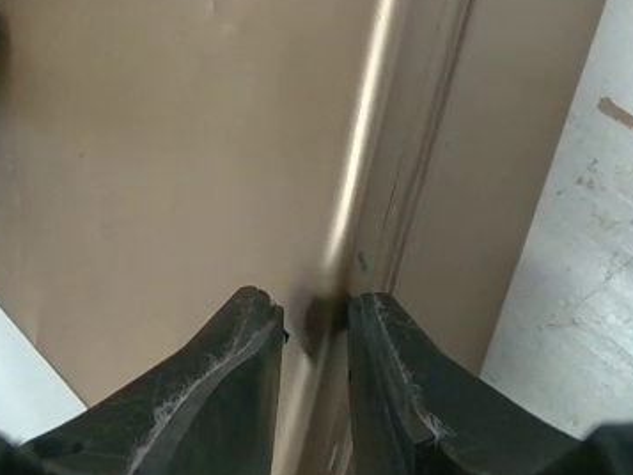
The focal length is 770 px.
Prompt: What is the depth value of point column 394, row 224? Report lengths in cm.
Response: 14.7

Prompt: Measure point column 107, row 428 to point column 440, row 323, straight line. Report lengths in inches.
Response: 4.3

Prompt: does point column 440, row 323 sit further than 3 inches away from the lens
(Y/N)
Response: Y

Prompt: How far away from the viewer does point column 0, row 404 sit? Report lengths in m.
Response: 0.437

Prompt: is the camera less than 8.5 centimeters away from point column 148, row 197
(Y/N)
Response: N

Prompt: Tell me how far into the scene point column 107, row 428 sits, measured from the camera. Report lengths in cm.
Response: 8.0

